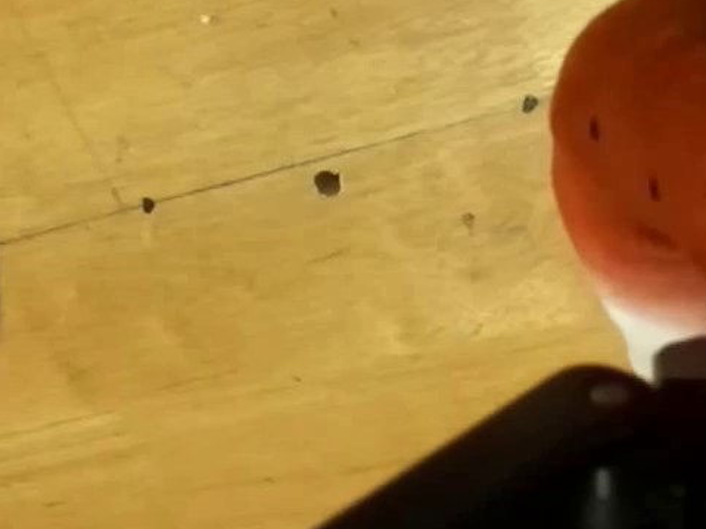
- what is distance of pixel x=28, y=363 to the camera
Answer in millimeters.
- It's roughly 464 millimeters from the lens.
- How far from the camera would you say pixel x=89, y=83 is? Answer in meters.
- 0.384 meters.
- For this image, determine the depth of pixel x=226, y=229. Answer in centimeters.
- It's about 39.2 centimeters away.
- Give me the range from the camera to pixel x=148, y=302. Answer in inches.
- Depth: 16.7 inches.
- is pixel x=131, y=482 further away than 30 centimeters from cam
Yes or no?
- Yes.
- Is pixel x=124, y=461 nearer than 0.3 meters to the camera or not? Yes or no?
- No.
